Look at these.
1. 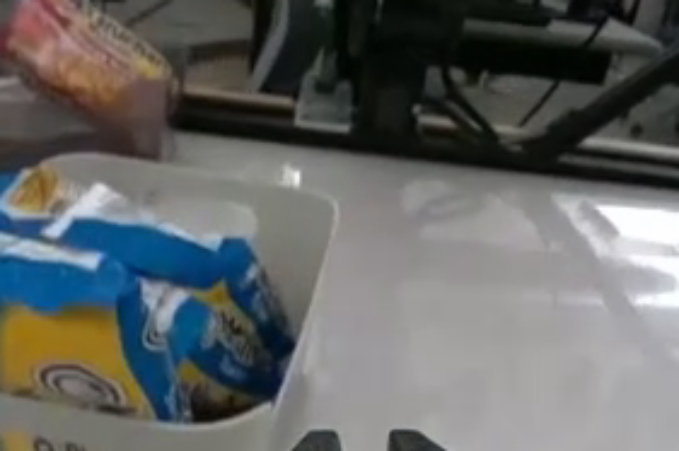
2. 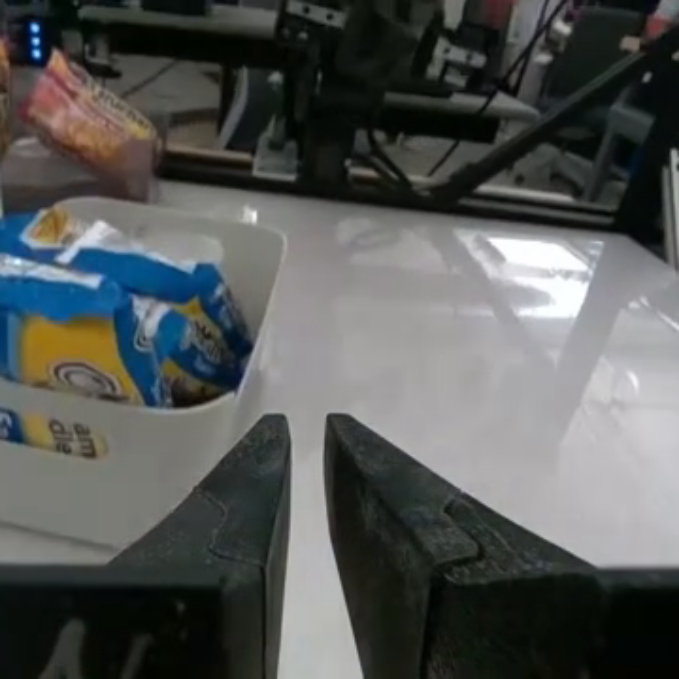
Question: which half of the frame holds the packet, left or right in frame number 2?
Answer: left

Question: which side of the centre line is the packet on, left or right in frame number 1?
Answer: left

